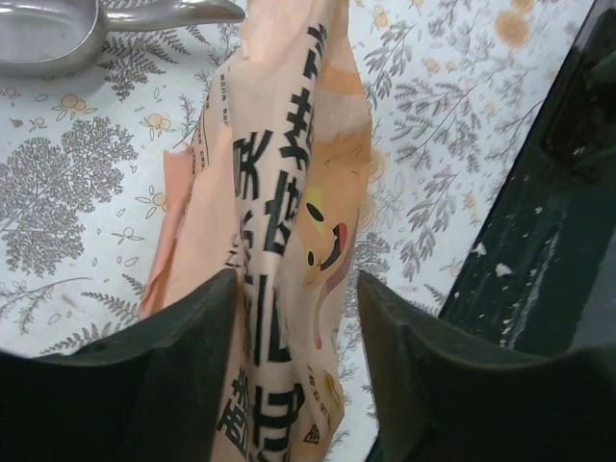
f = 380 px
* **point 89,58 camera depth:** 26.4 cm
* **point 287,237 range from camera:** 11.0 cm
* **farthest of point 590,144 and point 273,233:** Point 590,144
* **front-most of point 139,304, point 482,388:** Point 482,388
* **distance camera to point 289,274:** 11.5 cm
